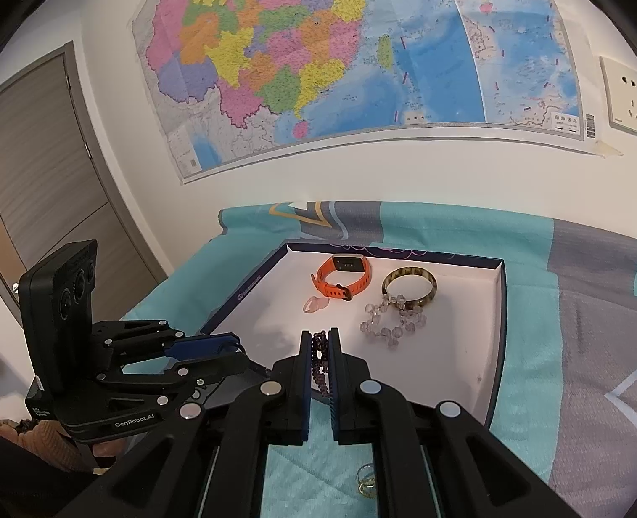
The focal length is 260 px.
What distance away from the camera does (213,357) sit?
0.156 meters

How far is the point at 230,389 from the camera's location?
0.230 metres

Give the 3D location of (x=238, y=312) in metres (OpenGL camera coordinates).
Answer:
(-0.100, -0.067, -0.308)

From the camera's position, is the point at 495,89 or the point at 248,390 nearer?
the point at 248,390

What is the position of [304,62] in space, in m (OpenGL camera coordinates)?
(-0.020, 0.289, -0.298)

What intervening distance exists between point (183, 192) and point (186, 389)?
0.763 m

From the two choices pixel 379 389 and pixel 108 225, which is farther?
pixel 108 225

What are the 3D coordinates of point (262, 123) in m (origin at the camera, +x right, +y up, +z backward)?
(-0.099, 0.244, -0.412)

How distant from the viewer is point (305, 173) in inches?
17.07

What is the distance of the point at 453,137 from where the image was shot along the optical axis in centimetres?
26.3

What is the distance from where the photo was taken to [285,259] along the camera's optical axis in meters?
0.377

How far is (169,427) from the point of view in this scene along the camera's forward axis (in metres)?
0.050

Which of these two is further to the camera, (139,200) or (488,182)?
(139,200)

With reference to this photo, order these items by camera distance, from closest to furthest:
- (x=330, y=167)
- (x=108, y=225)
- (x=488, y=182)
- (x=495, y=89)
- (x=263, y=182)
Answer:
(x=495, y=89), (x=488, y=182), (x=330, y=167), (x=263, y=182), (x=108, y=225)

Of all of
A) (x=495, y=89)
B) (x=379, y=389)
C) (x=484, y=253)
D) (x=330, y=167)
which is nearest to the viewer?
(x=379, y=389)

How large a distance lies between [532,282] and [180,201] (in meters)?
0.941

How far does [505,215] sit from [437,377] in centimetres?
22.6

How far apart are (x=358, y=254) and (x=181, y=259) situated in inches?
43.83

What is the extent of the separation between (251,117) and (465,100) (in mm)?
357

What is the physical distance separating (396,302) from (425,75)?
0.270 m

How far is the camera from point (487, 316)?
20.8 cm

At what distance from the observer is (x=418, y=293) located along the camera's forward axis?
10.38 inches

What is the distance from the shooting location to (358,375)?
0.084 metres
